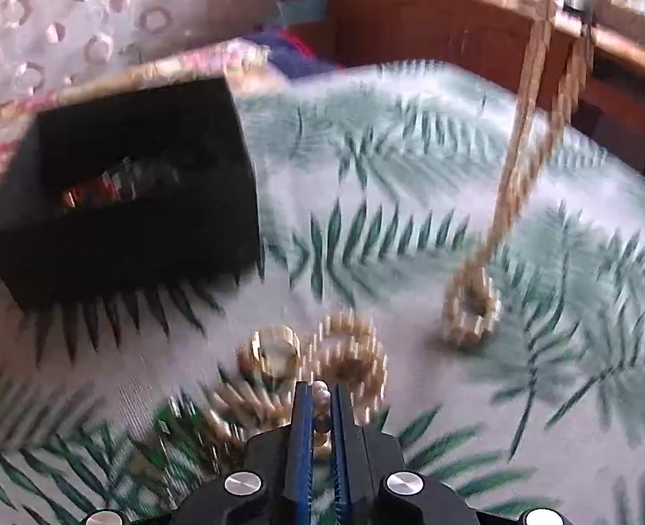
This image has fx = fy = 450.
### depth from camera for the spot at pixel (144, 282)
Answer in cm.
About 20.1 centimeters from the camera.

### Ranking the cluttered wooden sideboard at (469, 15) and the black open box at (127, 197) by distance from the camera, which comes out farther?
The cluttered wooden sideboard sits farther back.

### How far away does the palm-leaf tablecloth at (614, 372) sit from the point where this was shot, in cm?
I'd say 17.7 centimeters.

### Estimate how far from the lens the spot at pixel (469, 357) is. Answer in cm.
The depth is 18.4 centimeters.

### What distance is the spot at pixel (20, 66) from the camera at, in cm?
146.2 centimeters from the camera.

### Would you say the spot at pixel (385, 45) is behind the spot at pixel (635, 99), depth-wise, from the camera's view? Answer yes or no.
yes

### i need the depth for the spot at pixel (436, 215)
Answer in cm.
25.3 centimeters, roughly.

